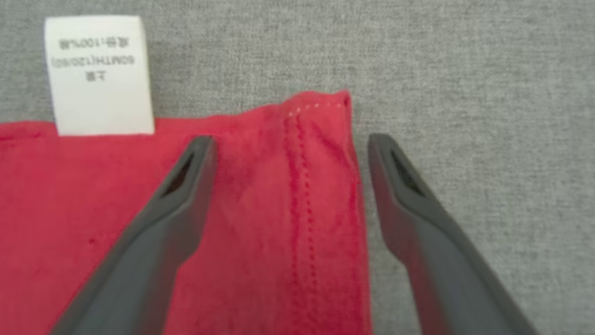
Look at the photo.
<question>How far away from the viewer does the white label sit, in cm? Answer in JSON.</question>
<answer>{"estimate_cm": 9.7}</answer>
<question>To grasp the white label, what opening width is needed, in cm? Answer in JSON.</question>
<answer>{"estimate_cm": 2.6}</answer>
